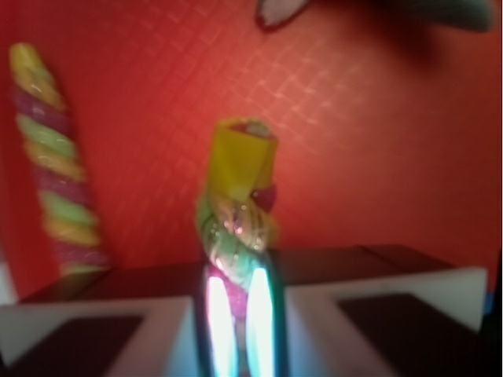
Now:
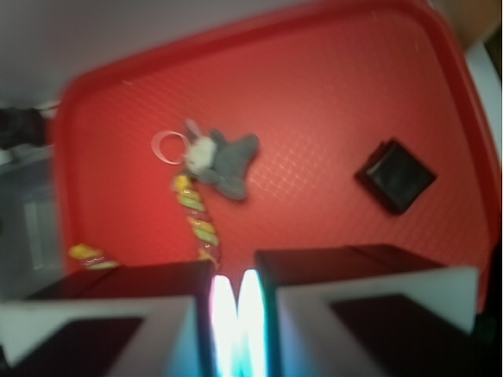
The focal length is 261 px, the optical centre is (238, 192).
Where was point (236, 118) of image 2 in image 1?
out of view
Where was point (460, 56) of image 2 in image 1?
out of view
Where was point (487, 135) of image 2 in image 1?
out of view
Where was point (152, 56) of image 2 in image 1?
out of view
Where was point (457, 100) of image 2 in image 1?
out of view
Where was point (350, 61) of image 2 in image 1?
out of view
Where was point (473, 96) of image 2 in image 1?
out of view
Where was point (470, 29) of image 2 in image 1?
out of view
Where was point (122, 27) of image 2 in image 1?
out of view
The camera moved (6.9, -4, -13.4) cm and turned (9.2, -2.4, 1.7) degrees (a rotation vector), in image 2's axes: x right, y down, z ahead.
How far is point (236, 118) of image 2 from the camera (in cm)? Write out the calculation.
Same point in image 1: out of view, so can't triangulate
Estimated depth ≈ 24.9 cm
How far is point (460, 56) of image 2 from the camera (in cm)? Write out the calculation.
Same point in image 1: out of view, so can't triangulate
Estimated depth ≈ 21.4 cm
